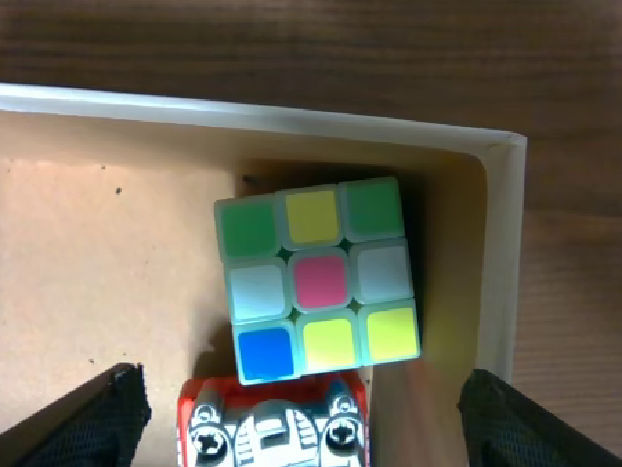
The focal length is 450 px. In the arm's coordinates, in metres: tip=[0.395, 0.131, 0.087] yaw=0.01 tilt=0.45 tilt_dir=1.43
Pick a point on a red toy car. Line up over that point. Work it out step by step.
Red toy car: at (274, 437)
Going straight down, the gripper lands at: (289, 359)
Gap right in the image ≈ -0.004 m
Gap up in the image ≈ -0.024 m
Image right, in the arm's axes = (cos(yaw), sin(yaw)) = (cos(0.01), sin(0.01)) = (1.000, 0.010)
Image up, in the arm's axes = (-sin(yaw), cos(yaw)) = (-0.010, 1.000)
Move = gap right × image right + gap up × image up = -0.004 × (1.000, 0.010) + (-0.024) × (-0.010, 1.000) = (-0.004, -0.024) m
New position = tip + move = (0.395, 0.131) + (-0.004, -0.024) = (0.391, 0.107) m
Length of the move = √((-0.004)² + (-0.024)²) = 0.024 m
Already lined up (within 0.02 m)? 0.024 ≥ 0.02, so no
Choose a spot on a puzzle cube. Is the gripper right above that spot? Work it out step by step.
Puzzle cube: at (319, 290)
Going straight down, the gripper lands at: (289, 359)
Gap right in the image ≈ 0.009 m
Gap up in the image ≈ 0.020 m
Image right, in the arm's axes = (cos(yaw), sin(yaw)) = (cos(0.01), sin(0.01)) = (1.000, 0.010)
Image up, in the arm's axes = (-sin(yaw), cos(yaw)) = (-0.010, 1.000)
Move = gap right × image right + gap up × image up = 0.009 × (1.000, 0.010) + 0.020 × (-0.010, 1.000) = (0.009, 0.020) m
New position = tip + move = (0.395, 0.131) + (0.009, 0.020) = (0.404, 0.151) m
Length of the move = √(0.009² + 0.020²) = 0.022 m
Lined up (within 0.02 m)? 0.022 ≥ 0.02, so no
